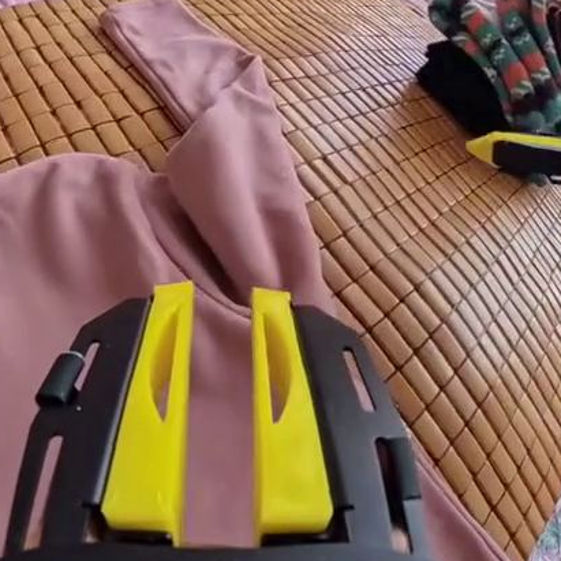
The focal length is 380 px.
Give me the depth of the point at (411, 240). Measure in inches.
17.7 inches.

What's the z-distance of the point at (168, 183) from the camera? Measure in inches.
12.7 inches.

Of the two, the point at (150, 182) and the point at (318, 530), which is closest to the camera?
The point at (318, 530).

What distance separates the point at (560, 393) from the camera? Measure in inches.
17.6 inches.

